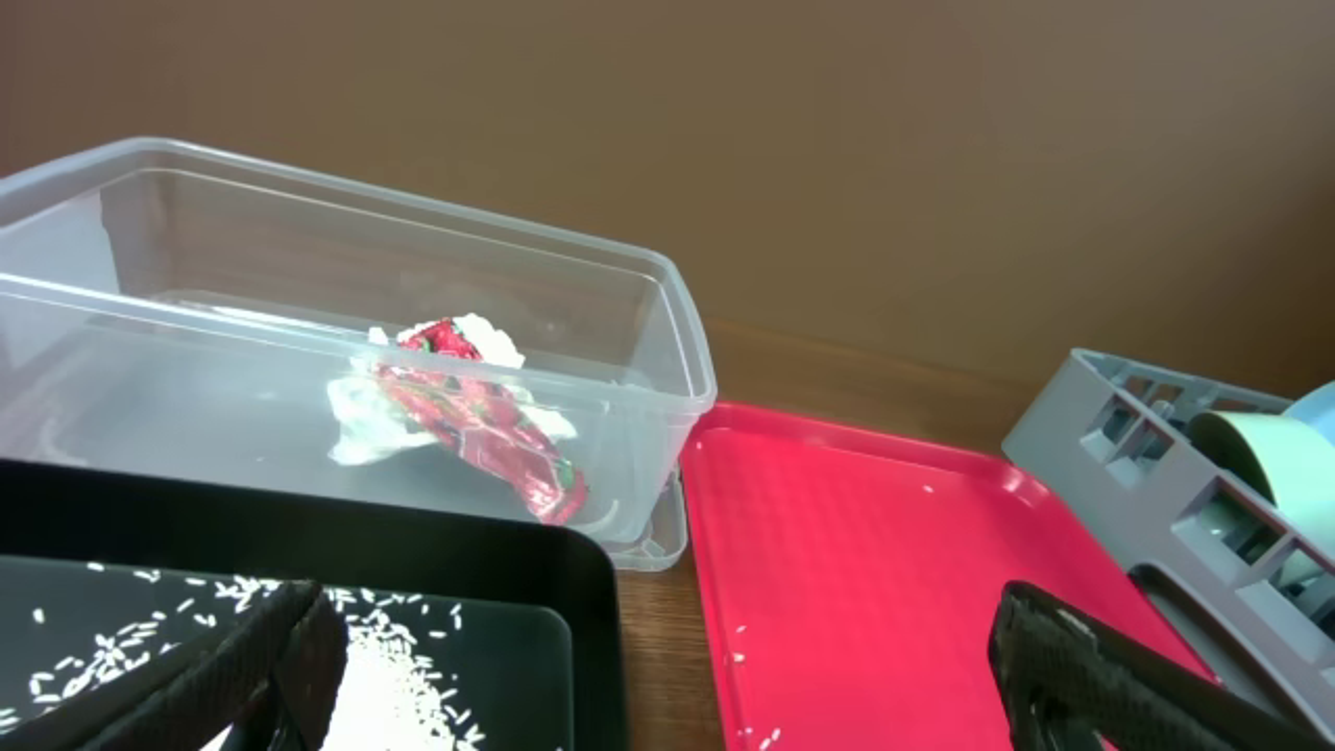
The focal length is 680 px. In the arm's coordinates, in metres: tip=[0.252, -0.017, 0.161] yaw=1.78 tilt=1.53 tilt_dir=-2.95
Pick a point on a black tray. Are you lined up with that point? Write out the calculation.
Black tray: at (117, 520)
Going straight down, the gripper lands: below the image
Error right in the image ≈ -0.174 m
Error up in the image ≈ 0.130 m
Image right, in the arm's axes = (cos(yaw), sin(yaw)) = (cos(1.78), sin(1.78)) = (-0.208, 0.978)
Image up, in the arm's axes = (-sin(yaw), cos(yaw)) = (-0.978, -0.208)
Move = error right · image right + error up · image up = -0.174 · (-0.208, 0.978) + 0.130 · (-0.978, -0.208) = (-0.091, -0.197) m
New position = tip + move = (0.252, -0.017) + (-0.091, -0.197) = (0.161, -0.214) m
Length of the move = √((-0.091)² + (-0.197)²) = 0.217 m
Lined up (within 0.02 m)? 0.217 ≥ 0.02, so no
